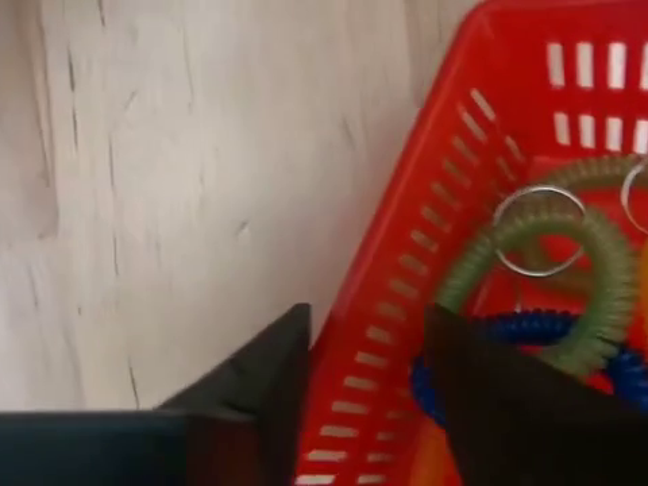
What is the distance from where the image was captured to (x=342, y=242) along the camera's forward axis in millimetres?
136

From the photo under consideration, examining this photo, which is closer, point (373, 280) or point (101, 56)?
point (373, 280)

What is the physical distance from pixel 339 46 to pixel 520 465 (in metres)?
0.12

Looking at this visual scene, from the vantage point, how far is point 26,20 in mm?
126

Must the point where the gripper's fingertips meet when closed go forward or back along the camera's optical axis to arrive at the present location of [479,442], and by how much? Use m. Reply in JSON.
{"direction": "back", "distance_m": 0.032}

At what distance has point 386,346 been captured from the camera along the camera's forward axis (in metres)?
0.11

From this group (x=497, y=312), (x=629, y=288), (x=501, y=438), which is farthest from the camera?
(x=497, y=312)

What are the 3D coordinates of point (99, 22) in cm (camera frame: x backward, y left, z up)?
(-12.8, 6.5, 6.4)

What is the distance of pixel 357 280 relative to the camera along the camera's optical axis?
0.319 ft

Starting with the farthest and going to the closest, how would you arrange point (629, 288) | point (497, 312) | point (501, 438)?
point (497, 312), point (629, 288), point (501, 438)

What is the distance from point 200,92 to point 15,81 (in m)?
0.05

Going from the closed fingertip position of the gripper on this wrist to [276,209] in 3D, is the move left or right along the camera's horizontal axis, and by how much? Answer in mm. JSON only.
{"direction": "left", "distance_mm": 28}

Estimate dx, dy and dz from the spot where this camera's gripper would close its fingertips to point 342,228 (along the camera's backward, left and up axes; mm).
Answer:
(-27, 8, 23)

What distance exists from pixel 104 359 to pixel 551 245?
0.13 m

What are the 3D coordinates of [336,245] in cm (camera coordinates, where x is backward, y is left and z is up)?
(-13.6, -0.4, -0.1)

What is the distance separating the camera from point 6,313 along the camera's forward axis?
0.12 m

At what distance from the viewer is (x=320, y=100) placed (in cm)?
13.6

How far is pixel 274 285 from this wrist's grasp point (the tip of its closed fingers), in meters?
0.04

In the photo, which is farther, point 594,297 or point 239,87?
point 239,87

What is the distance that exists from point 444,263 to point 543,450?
61mm

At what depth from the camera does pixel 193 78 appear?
0.431 ft

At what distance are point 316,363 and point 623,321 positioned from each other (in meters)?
0.07

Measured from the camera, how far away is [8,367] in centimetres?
12.4

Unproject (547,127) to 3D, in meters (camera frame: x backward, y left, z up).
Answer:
(-0.123, -0.064, 0.033)

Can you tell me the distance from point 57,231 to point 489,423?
0.399 ft

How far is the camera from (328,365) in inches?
3.80
